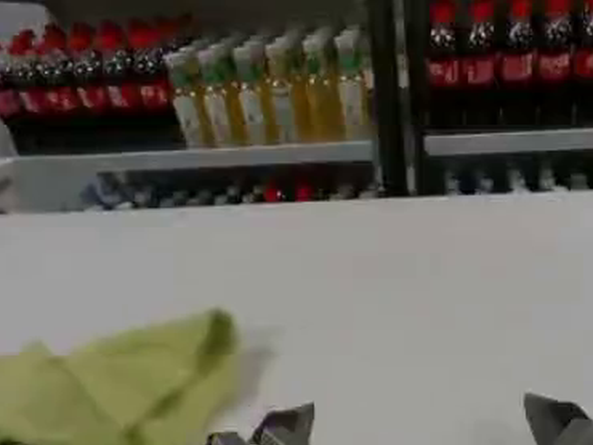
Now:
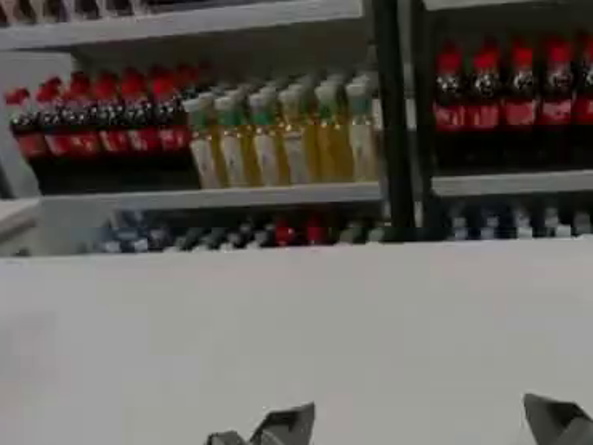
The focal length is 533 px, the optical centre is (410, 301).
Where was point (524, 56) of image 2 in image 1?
[522, 7]
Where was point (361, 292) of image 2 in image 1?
[352, 249]
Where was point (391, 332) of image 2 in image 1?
[384, 289]
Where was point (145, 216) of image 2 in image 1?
[128, 178]
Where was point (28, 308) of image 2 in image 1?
[2, 268]
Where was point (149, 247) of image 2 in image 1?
[134, 209]
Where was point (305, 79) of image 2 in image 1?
[291, 32]
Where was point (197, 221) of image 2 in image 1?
[183, 184]
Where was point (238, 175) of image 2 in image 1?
[224, 133]
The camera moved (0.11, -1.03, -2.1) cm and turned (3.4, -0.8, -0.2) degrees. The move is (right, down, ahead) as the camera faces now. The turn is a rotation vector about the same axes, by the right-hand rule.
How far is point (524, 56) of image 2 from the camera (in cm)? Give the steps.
Same point in image 1: (522, 7)
Lens distortion: small
Corrected for the turn = (522, 7) rotated by (-3.4, 0.8, 0.2) degrees = (527, 47)
Parallax in y = 47 - 56 = -9 px, too small to triangulate
Depth: about 102.3 cm
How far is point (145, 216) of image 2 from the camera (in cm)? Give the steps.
Same point in image 1: (128, 178)
Lens distortion: small
Corrected for the turn = (128, 178) rotated by (-3.4, 0.8, 0.2) degrees = (141, 211)
Parallax in y = 211 - 216 = -5 px, too small to triangulate
Depth: about 144.0 cm
